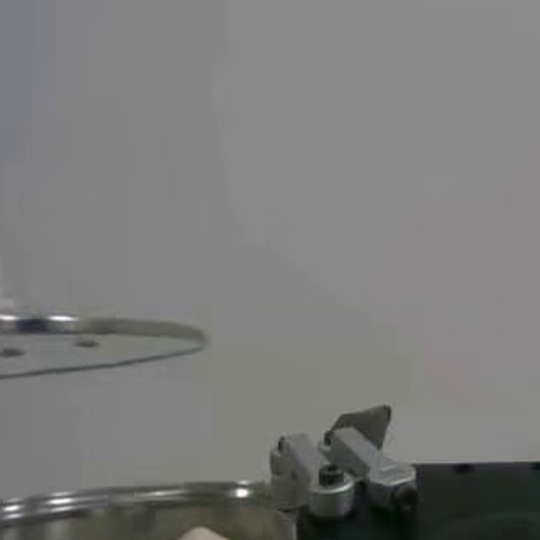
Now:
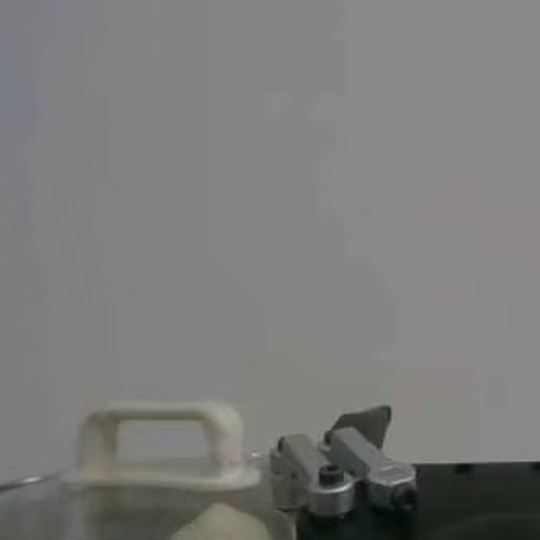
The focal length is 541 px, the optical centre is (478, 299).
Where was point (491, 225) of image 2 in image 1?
[475, 263]
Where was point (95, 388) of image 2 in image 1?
[72, 415]
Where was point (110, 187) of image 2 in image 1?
[107, 215]
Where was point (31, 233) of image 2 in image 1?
[22, 257]
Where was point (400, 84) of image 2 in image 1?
[394, 130]
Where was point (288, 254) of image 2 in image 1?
[279, 285]
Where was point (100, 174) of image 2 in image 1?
[99, 202]
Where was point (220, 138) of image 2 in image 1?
[220, 173]
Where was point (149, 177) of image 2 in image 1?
[148, 207]
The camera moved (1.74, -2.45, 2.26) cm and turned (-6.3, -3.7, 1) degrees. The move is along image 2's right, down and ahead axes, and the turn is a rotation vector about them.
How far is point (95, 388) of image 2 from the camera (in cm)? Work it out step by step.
Match in image 1: (72, 415)
Lens distortion: too large to triangulate
Depth by eye ≈ 47.3 cm
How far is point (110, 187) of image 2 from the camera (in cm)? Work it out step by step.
Match in image 1: (107, 215)
Lens distortion: small
Without the rotation = (107, 215) rotated by (6.3, 3.7, -1) degrees = (147, 164)
Shift in x = 147 − 110 = 37 px
Pixels from centre = 147 − 478 = -331 px
Depth = (focal length × move right − pixels from centre × move ahead) / shift = (541 × 1.74 − (-331) × 2.26) / 37 = (941.34 − (-748.06)) / 37 = 1689.4 / 37 = 45.7 cm
